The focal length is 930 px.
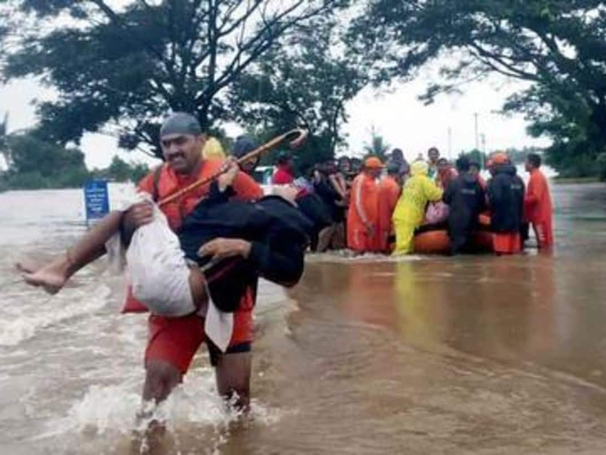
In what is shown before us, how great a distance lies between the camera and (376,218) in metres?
13.3

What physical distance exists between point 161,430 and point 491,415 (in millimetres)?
1639

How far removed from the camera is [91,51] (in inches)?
1108

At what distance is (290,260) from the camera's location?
4.07 meters

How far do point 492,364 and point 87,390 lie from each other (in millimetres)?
2494

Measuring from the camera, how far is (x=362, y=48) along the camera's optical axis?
93.8 feet

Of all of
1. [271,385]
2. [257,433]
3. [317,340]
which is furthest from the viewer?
[317,340]

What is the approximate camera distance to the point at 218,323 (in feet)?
13.1

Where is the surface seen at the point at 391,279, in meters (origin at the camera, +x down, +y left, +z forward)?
(0.58, -0.98, 10.28)

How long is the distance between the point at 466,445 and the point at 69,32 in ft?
85.8

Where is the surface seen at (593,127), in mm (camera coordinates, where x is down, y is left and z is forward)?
(-3402, -9879, 31125)

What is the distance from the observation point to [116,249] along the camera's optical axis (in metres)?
3.97

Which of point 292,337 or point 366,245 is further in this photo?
point 366,245

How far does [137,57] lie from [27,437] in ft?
79.9

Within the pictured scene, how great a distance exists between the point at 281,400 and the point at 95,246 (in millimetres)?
1718

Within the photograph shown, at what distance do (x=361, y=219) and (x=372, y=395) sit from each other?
8.27m

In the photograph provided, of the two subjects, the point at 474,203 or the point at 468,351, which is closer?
the point at 468,351

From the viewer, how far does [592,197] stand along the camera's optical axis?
31683 mm

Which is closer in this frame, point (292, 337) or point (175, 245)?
point (175, 245)

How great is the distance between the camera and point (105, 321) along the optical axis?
8.42 meters

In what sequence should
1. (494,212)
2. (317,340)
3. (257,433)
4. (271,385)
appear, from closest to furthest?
1. (257,433)
2. (271,385)
3. (317,340)
4. (494,212)

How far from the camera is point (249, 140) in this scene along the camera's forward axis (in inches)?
191

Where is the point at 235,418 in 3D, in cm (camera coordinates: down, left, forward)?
(94, 33, 454)
